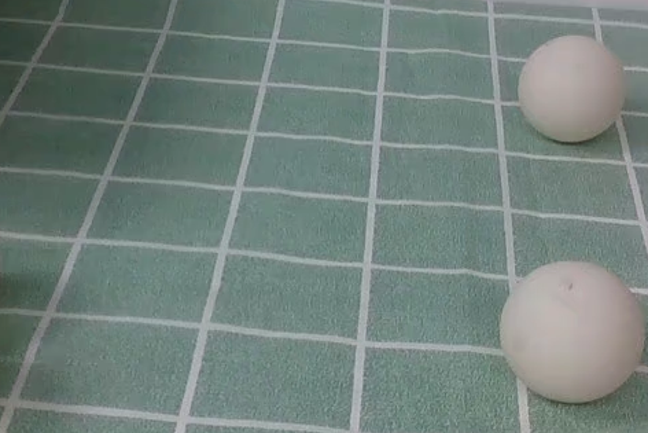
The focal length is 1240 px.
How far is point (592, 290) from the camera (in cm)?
34.9
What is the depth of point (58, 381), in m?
0.359
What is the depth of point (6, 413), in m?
0.347
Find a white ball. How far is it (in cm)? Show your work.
Pixel: (574, 318)
Opposite edges: (500, 331), (644, 331)
Apparent size = 644 - 500 = 144 px
Real size ≈ 4.0 cm
Depth = focal length * real size / apparent size = 1240 * 4.0 / 144 = 34.4 cm
